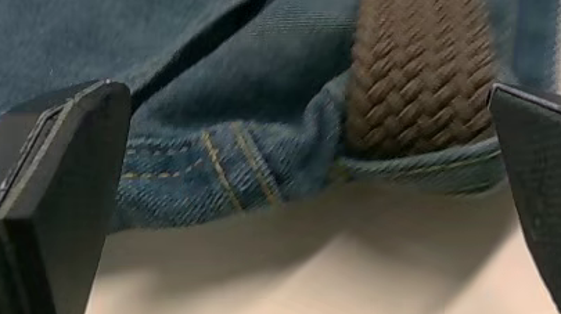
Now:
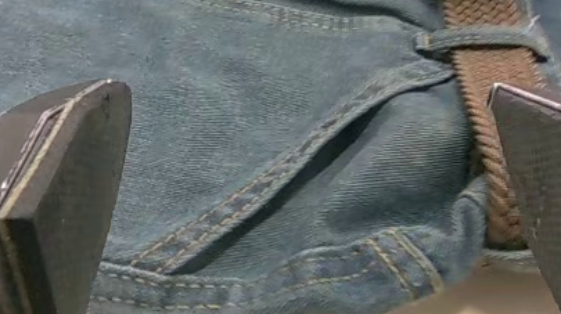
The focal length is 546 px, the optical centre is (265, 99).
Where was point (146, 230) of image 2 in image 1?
hidden
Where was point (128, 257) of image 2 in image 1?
hidden
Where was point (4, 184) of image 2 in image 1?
on the gripper
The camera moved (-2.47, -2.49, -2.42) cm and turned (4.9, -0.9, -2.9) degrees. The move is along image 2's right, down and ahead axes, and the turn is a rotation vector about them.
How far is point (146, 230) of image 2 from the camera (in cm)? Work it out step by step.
In image 1: hidden, so can't triangulate
Depth by eye ≈ 18.3 cm
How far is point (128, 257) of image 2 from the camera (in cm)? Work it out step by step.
In image 1: hidden, so can't triangulate
Depth by eye ≈ 17.6 cm
